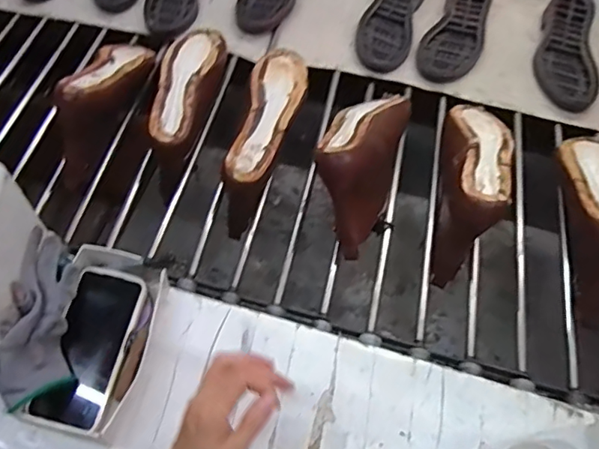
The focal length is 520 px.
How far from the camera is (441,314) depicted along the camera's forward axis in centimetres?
82.6

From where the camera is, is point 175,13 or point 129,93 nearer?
point 129,93

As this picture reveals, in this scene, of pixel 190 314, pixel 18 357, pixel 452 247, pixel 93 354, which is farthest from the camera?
pixel 452 247

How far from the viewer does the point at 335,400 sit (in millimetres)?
550

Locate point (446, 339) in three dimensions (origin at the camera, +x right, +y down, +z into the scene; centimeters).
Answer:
(22.0, 17.4, 81.0)

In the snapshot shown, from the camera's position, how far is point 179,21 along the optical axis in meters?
0.911

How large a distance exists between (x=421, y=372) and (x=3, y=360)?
0.426 meters

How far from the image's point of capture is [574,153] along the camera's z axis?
29.00 inches

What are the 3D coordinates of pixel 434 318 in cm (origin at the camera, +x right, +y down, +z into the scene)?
(20.6, 14.5, 82.6)

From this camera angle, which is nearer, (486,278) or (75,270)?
(75,270)

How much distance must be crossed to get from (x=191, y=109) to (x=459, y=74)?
451mm

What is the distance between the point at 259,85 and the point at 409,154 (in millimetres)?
317

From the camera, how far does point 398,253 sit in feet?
2.899

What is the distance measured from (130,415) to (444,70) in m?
0.714

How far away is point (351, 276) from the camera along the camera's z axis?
84.4 cm

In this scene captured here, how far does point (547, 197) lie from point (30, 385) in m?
0.742

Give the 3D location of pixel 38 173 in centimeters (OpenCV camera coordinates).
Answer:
(-37.8, -7.4, 72.0)

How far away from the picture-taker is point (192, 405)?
42.5 centimetres

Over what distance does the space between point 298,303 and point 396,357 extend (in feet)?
0.850

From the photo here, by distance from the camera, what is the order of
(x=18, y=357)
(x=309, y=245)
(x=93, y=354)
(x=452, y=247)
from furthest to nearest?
1. (x=309, y=245)
2. (x=452, y=247)
3. (x=93, y=354)
4. (x=18, y=357)

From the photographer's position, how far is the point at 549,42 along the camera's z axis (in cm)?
93.1

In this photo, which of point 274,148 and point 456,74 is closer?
point 274,148

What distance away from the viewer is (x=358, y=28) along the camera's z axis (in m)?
0.914
